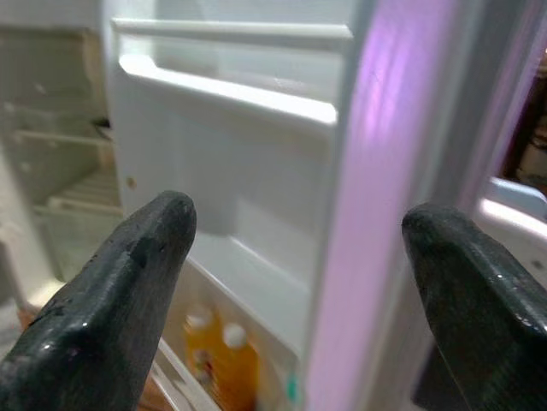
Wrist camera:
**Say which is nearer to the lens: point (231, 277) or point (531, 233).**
Comparing point (231, 277) with point (531, 233), the nearer to the camera is point (531, 233).

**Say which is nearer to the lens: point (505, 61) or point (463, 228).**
Comparing point (505, 61) with point (463, 228), the nearer to the camera is point (463, 228).

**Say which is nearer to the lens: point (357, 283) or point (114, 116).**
Comparing point (357, 283) with point (114, 116), the nearer to the camera is point (357, 283).

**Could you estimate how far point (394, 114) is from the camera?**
Point (394, 114) has a depth from the camera of 18.7 cm.

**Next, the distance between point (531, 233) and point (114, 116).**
The real-world distance between point (531, 233) and point (114, 116) is approximately 46.6 cm.

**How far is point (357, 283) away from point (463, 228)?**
Taking depth into account, point (357, 283) and point (463, 228) are 16.5 cm apart.

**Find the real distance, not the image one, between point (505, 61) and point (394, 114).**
The direct distance between point (505, 61) and point (394, 114) works out to 6.0 cm.

